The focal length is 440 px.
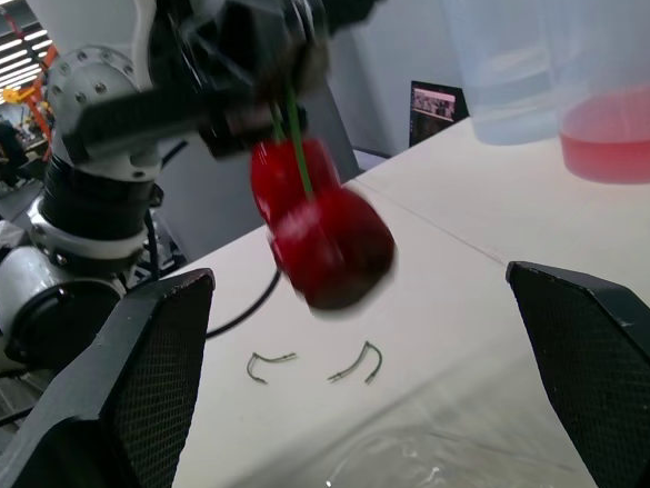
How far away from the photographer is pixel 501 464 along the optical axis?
0.261m

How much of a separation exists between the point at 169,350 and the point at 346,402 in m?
0.302

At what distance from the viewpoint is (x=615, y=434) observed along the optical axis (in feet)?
0.221

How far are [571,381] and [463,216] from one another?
46.4 cm

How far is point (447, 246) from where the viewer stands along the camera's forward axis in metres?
0.484

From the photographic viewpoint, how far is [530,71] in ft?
1.945

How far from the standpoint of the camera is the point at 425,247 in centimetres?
49.7

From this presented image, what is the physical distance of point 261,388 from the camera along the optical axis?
401mm

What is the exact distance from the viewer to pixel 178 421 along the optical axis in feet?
0.244

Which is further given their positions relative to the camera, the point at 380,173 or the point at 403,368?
the point at 380,173

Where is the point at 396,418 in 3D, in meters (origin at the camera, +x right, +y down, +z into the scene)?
(0.052, 0.129, 0.320)

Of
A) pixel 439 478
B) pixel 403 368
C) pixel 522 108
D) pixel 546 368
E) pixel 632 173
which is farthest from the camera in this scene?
pixel 522 108

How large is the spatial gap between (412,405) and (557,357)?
0.861ft

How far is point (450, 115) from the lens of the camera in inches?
40.52

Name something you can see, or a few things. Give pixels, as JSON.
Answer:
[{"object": "cherries", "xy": [321, 216]}]

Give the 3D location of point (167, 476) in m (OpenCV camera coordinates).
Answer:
(-0.026, 0.037, 0.069)

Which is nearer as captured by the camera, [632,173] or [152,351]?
[152,351]

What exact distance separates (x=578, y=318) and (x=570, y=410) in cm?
1.8
